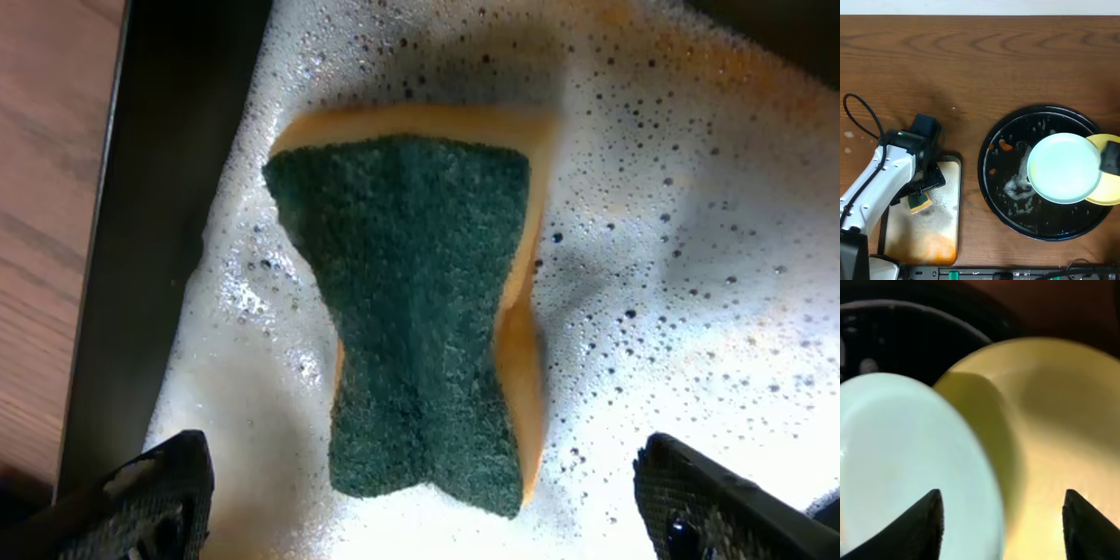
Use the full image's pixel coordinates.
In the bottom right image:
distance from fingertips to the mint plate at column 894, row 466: 13.2 cm
